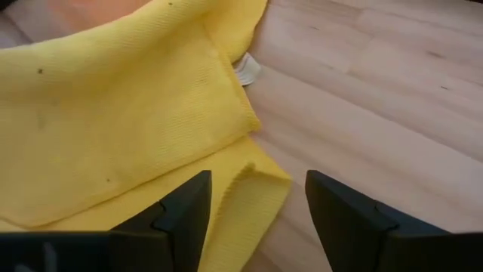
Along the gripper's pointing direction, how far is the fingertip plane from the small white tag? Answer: 11.7 centimeters
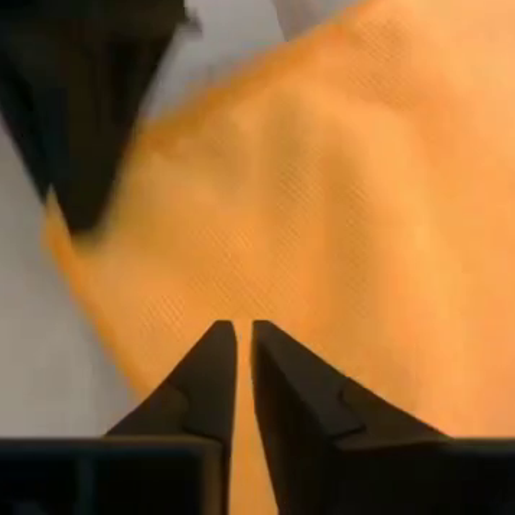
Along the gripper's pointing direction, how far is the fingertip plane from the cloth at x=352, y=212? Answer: 5.1 centimeters
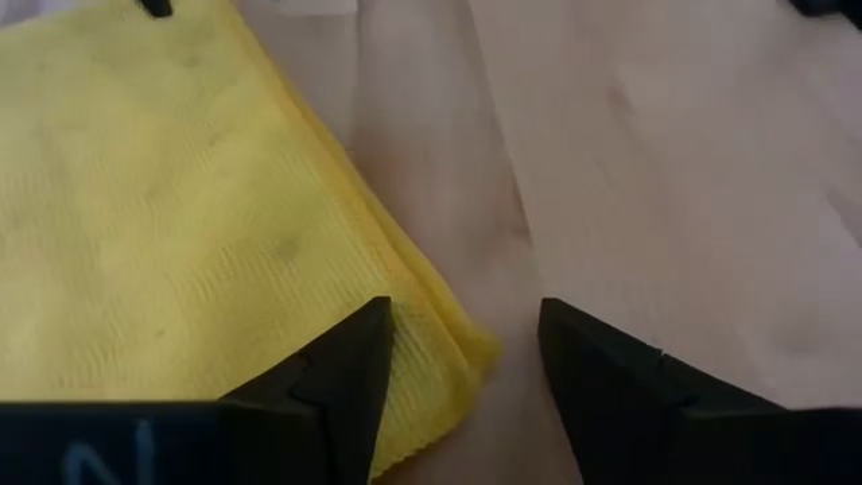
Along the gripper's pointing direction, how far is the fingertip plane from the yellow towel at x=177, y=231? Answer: 1.7 centimeters
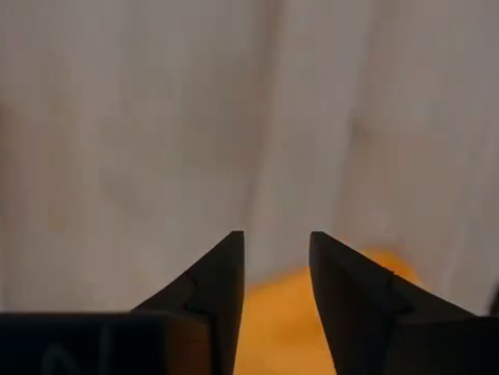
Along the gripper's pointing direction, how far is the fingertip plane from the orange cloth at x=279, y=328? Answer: 8.0 centimeters
